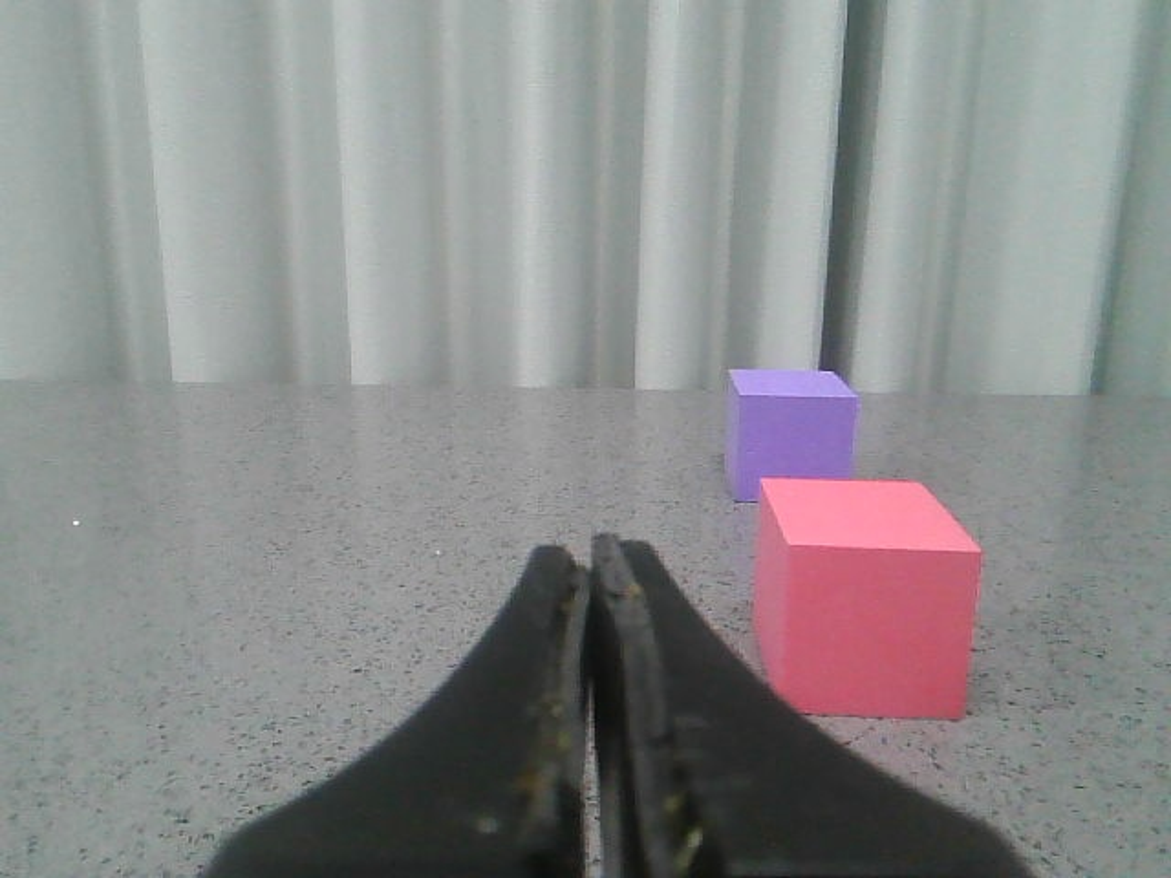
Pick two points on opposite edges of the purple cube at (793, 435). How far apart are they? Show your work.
Real span ≈ 6.5 cm
Edges: (727, 435), (853, 435)
Span in pixels = 853 − 727 = 126 px
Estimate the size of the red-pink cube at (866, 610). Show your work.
Real span ≈ 8.0 cm
Edges: (863, 714), (870, 482)
Span in pixels = √((870 − 863)² + (714 − 482)²) = 232 px
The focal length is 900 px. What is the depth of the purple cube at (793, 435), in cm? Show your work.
Distance from the camera = focal length × real span / span in pixels = 900 × 6.5 / 126 = 46.4 cm
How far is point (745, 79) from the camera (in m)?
0.68
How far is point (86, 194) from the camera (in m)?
0.71
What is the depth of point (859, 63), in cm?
66.9
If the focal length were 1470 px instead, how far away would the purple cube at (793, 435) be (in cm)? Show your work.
Distance from the camera = focal length × real span / span in pixels = 1470 × 6.5 / 126 = 75.8 cm
